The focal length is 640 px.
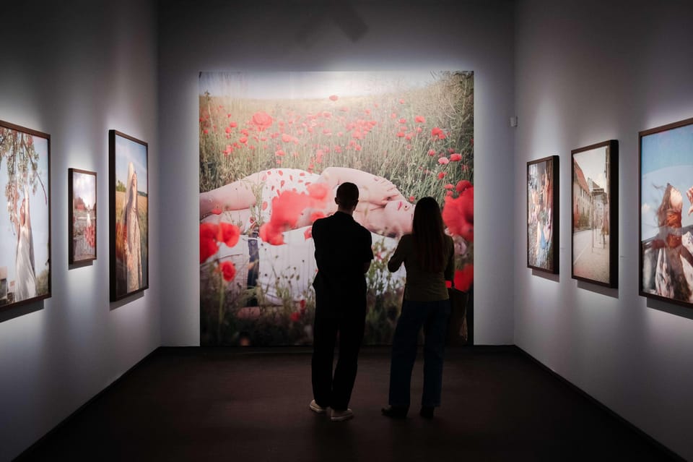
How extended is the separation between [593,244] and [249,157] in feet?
12.9

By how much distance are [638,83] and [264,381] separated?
4.10m

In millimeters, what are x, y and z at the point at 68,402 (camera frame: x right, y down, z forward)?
(-2099, 1294, 4855)

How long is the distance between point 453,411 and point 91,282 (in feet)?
10.3

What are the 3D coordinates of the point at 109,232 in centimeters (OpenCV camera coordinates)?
(-213, 1, 575)

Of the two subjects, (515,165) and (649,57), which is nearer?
(649,57)

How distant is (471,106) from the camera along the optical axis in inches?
294

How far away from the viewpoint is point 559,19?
602 centimetres

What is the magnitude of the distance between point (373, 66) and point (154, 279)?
138 inches

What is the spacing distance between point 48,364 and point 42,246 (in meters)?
0.84

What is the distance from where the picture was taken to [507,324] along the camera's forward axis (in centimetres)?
754

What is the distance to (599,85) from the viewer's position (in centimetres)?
515

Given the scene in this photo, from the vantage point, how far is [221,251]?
7.42 m

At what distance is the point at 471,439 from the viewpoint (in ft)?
14.6

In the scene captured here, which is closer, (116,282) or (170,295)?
(116,282)

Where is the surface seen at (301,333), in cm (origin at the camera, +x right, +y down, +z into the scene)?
(-52, 119, 745)

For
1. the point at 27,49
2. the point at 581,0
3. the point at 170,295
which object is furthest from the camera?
the point at 170,295

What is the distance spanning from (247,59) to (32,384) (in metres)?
4.47

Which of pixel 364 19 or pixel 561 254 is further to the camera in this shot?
pixel 364 19

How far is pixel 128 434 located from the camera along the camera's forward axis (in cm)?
459

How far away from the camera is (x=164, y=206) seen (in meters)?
7.43

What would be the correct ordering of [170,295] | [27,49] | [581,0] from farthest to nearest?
[170,295] > [581,0] > [27,49]

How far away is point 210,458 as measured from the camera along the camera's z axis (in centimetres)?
412
